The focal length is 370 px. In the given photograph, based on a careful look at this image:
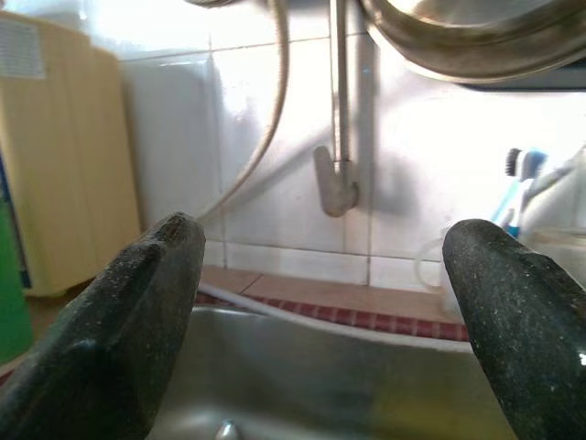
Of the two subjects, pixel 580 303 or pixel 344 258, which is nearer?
pixel 580 303

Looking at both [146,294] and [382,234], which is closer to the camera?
[146,294]

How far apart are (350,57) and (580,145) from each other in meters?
0.229

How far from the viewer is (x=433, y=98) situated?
0.364 meters

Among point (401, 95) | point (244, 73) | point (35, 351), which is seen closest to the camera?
point (35, 351)

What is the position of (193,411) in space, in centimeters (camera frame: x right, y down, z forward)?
(-11.0, 21.8, 40.7)

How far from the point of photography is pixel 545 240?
28.8 centimetres

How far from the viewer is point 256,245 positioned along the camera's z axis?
467 millimetres

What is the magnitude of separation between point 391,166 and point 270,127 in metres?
0.133

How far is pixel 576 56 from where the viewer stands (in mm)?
278

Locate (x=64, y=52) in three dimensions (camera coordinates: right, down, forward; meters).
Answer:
(-0.230, -0.163, 0.371)

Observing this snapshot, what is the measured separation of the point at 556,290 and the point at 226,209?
1.399 feet

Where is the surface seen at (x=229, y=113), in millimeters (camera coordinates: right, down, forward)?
(-76, -121, 443)

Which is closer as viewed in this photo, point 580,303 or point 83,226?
point 580,303

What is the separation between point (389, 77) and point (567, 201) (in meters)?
0.204

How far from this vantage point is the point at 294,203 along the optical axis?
438mm

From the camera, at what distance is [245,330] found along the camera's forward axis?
38.9cm

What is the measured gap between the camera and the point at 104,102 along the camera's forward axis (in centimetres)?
42.8

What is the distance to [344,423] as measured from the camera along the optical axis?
0.372 metres

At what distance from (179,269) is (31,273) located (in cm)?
35.3

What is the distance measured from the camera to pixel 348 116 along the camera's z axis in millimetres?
370

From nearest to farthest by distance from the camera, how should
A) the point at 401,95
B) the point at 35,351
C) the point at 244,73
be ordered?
1. the point at 35,351
2. the point at 401,95
3. the point at 244,73

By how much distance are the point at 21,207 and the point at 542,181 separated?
44.0 cm
